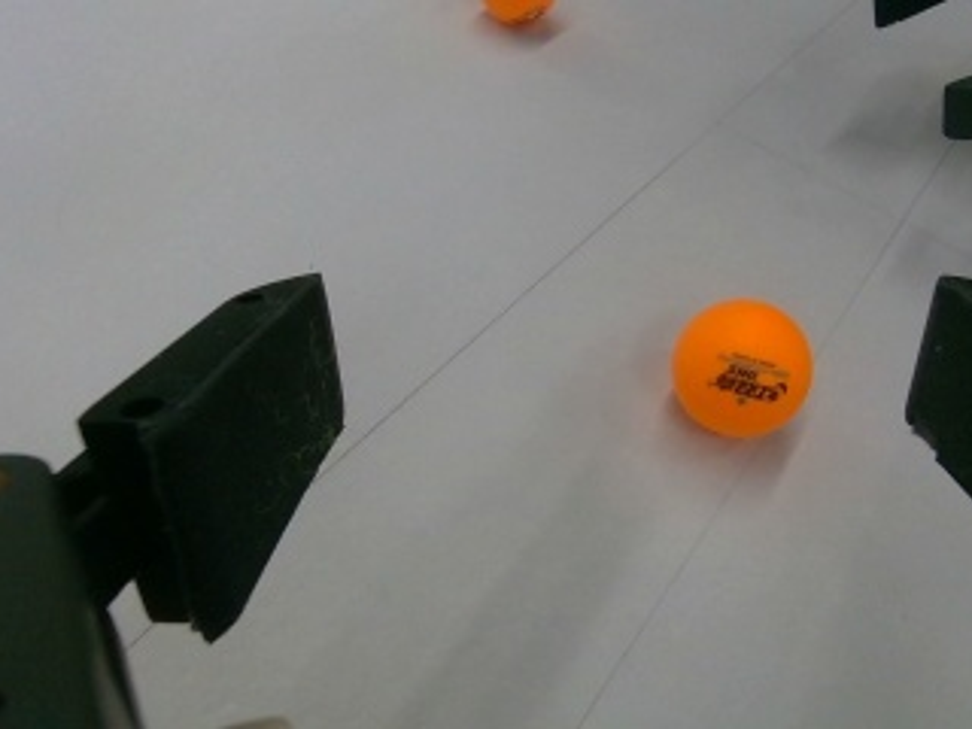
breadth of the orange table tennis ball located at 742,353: 3.8 cm.
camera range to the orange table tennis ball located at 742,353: 17.6 cm.
